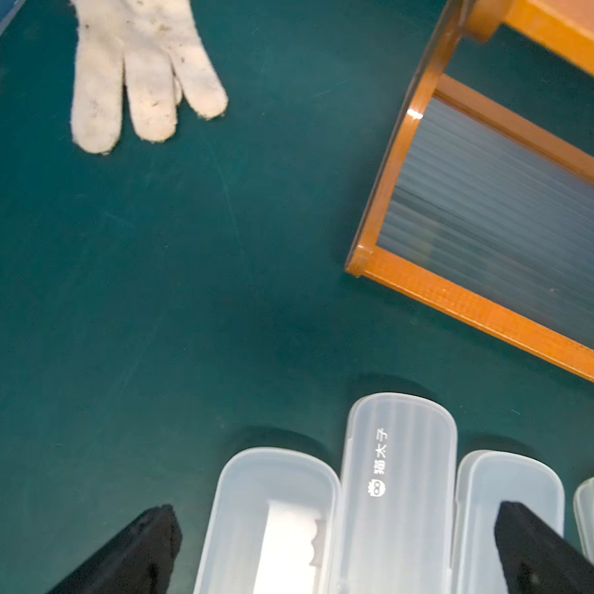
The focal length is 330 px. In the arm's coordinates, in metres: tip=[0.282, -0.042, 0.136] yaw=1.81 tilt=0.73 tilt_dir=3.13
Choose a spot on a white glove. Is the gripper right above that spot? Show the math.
White glove: at (140, 33)
Where the gripper would land: (297, 455)
Offset right in the image ≈ -0.119 m
Offset up in the image ≈ 0.274 m
Image right, in the arm's axes = (cos(yaw), sin(yaw)) = (cos(1.81), sin(1.81)) = (-0.237, 0.972)
Image up, in the arm's axes = (-sin(yaw), cos(yaw)) = (-0.972, -0.237)
Move = offset right * image right + offset up * image up = -0.119 * (-0.237, 0.972) + 0.274 * (-0.972, -0.237) = (-0.238, -0.181) m
Goal = tip + move = (0.282, -0.042) + (-0.238, -0.181) = (0.044, -0.223) m
Distance to move = sqrt((-0.238)^2 + (-0.181)^2) = 0.299 m
Lined up (within 0.02 m)? 0.299 >= 0.02, so no
